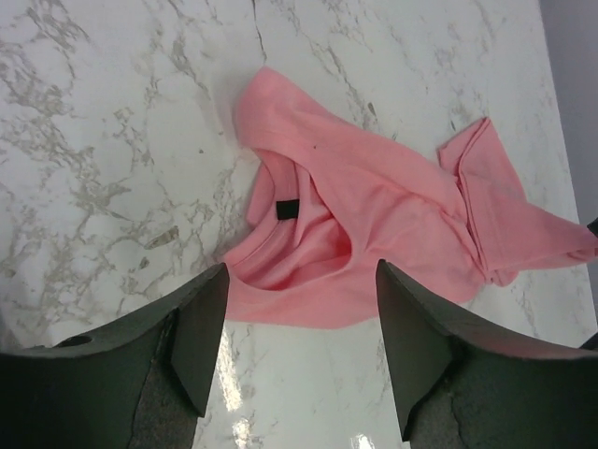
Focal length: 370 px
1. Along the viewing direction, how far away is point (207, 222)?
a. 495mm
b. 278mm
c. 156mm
b.
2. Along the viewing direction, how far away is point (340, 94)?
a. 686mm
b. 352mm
b.
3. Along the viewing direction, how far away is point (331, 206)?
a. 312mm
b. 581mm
a.
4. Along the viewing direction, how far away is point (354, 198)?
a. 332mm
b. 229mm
a.
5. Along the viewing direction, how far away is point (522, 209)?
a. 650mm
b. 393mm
b.
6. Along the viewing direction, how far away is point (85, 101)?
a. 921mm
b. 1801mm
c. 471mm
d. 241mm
d.
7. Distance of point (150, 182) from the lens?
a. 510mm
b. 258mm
b.
